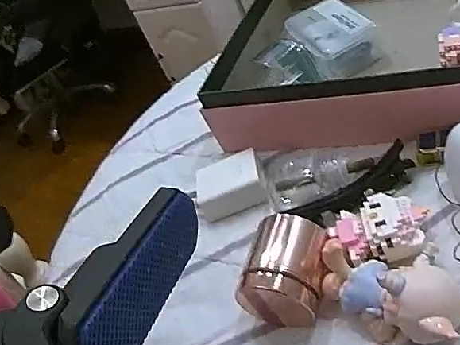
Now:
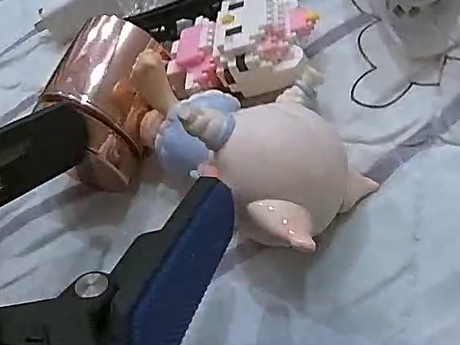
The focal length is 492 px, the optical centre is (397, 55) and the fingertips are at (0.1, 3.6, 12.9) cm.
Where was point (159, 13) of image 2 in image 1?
[310, 207]
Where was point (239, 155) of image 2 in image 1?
[412, 297]
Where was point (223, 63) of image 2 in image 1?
[376, 243]
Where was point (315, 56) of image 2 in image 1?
[426, 233]
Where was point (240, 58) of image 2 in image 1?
[388, 240]
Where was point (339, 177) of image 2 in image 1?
out of view
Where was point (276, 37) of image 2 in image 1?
[407, 225]
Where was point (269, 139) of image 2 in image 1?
[428, 286]
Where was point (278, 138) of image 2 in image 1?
[433, 285]
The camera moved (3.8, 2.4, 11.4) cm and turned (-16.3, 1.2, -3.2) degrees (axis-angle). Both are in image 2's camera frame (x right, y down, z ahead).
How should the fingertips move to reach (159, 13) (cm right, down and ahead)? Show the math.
Match in image 1: (310, 207)
Lens distortion: too large to triangulate
Estimated depth ≈ 19.2 cm
Right of the camera ≈ -10.2 cm
Down from the camera ≈ -1.8 cm
From the fingertips = (right, down, depth) - fingertips = (-10.2, -1.8, 19.2) - (0.1, 3.6, 12.9) = (-10.3, -5.4, 6.3) cm
Would the fingertips close on that exact spot? no
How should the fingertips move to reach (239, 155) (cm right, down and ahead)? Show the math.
Match in image 1: (412, 297)
Lens distortion: noticeable, but triangulation still works here
With the camera's turn undone = (412, 297) rotated by (16.3, -1.2, 3.2) degrees = (392, 141)
Disparity in x = 392 - 239 = 153 px
Pixels from centre = 392 - 397 = -5 px
Depth = (focal length · move right - pixels from centre · move ahead) / disparity = (492 · 3.8 - (-5) · 11.4) / 153 = (1869.6 - (-57)) / 153 = 1926.6 / 153 = 12.6 cm
Right of the camera ≈ -4.3 cm
Down from the camera ≈ 2.7 cm
From the fingertips = (right, down, depth) - fingertips = (-4.3, 2.7, 12.6) - (0.1, 3.6, 12.9) = (-4.4, -0.9, -0.3) cm
Would the fingertips close on that exact spot? maybe
